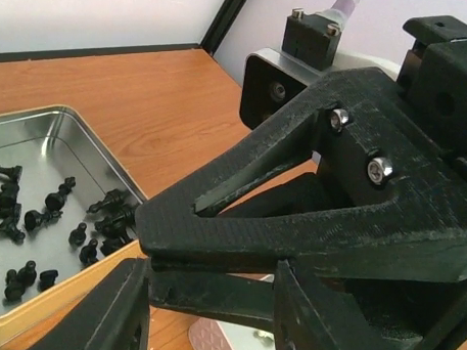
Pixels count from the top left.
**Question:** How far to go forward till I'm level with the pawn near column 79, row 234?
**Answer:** approx. 24.0 centimeters

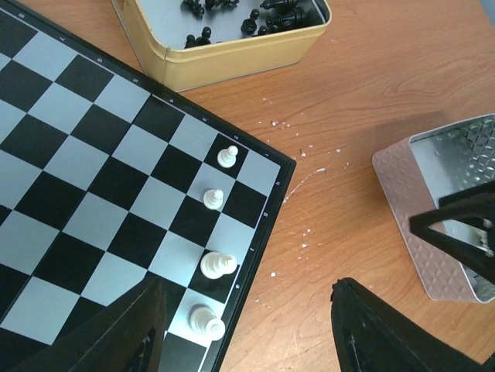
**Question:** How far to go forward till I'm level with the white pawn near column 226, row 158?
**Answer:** approx. 16.6 centimeters

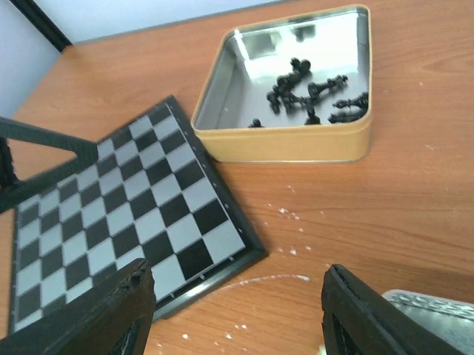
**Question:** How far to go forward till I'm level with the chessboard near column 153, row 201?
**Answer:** approx. 20.8 centimeters

